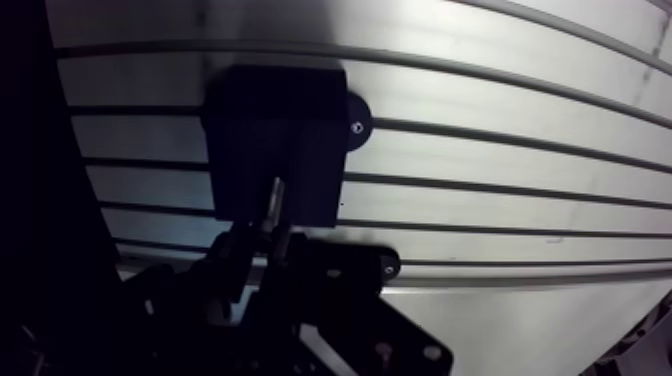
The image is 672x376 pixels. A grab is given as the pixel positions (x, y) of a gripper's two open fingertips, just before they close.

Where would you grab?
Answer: [[209, 105], [353, 146]]

